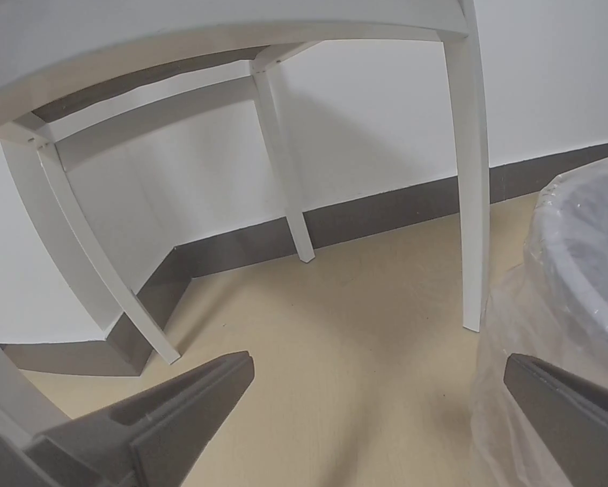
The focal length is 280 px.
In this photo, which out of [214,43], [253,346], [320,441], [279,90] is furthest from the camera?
[279,90]

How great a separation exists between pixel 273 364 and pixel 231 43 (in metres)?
0.394

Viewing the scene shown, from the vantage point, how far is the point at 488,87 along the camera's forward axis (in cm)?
43.5

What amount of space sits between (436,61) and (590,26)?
1.449ft

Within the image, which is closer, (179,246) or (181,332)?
(181,332)

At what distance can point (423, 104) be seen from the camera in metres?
0.473

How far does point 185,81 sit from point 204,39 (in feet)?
1.660

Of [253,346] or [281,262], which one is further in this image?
[281,262]

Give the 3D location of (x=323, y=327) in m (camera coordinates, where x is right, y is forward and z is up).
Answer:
(0.027, 0.428, -0.131)

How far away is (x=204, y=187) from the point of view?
1.939 ft

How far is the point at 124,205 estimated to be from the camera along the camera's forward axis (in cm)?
52.1

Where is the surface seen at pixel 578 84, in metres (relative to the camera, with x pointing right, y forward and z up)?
(0.624, 0.381, 0.379)

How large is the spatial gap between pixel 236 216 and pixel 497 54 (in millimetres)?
656

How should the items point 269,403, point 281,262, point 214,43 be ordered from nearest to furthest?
point 214,43 → point 269,403 → point 281,262

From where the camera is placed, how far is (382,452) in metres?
0.245

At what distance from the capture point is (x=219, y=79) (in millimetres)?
479

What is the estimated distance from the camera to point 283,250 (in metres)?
0.644

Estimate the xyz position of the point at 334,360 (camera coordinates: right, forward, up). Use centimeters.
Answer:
(3.6, 36.9, -16.0)

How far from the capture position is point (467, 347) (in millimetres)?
306

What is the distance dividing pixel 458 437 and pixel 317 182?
0.496 meters

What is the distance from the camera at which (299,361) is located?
15.31 inches

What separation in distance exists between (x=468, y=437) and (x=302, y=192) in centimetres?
50.7

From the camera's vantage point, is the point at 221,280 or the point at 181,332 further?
the point at 221,280
